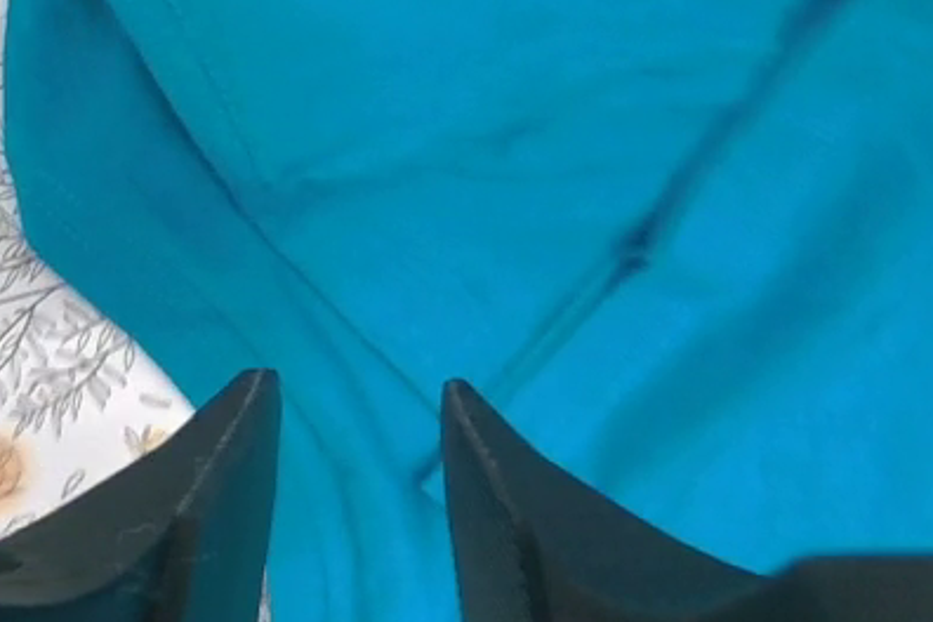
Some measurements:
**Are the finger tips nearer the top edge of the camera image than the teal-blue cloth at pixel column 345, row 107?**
no

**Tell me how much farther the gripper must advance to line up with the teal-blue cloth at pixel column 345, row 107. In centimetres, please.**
about 7.8cm

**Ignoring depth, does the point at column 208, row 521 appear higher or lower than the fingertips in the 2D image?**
lower

